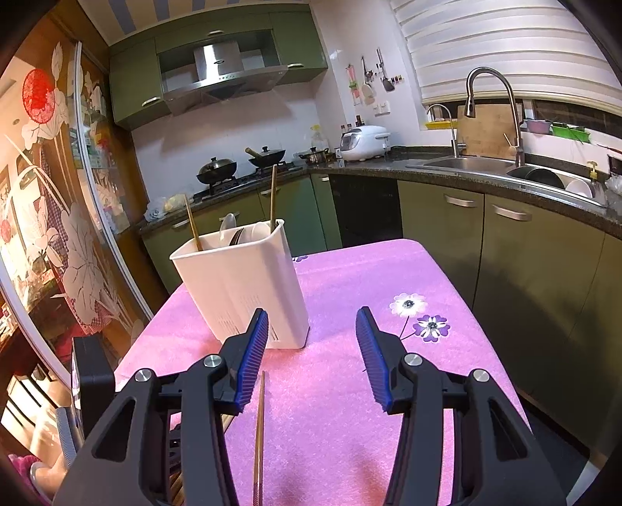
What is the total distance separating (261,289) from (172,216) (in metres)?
1.425

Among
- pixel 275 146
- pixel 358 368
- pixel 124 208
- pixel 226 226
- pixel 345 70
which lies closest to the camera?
pixel 358 368

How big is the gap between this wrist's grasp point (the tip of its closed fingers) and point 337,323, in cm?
20.7

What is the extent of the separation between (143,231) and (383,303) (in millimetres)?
1570

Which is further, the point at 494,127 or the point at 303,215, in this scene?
the point at 303,215

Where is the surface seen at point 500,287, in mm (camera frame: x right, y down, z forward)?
(610, 96, 578)

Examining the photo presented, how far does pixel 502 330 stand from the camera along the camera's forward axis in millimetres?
597

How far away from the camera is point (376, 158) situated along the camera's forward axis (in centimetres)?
136.1

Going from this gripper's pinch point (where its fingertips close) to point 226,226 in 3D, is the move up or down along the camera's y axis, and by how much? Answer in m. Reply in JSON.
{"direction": "up", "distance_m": 0.076}

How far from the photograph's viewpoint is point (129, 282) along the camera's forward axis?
1007 millimetres

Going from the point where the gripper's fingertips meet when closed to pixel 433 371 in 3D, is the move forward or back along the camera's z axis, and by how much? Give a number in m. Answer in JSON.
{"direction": "back", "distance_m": 0.061}

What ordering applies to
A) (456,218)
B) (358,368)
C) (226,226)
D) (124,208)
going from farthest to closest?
(124,208), (456,218), (226,226), (358,368)

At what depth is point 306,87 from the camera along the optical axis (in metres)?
1.896

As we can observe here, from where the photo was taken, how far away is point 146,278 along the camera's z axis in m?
1.314

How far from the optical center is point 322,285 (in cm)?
41.8

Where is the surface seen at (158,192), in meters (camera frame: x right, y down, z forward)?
(-1.291, -0.559, 1.704)

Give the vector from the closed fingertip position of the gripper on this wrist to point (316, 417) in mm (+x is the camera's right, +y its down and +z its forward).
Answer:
(7, 125, 75)

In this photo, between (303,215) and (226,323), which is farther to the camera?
(303,215)

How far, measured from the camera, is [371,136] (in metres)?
1.255

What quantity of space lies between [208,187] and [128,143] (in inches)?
33.91

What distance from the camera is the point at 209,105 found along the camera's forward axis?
163.8cm

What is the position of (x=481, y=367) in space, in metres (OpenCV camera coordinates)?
(0.187, 0.119, 0.190)

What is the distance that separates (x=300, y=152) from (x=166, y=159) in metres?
1.197

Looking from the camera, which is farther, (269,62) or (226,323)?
(269,62)

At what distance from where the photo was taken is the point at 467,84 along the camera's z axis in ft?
1.948

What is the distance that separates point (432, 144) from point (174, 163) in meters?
1.956

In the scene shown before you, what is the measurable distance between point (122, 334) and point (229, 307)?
35.69 inches
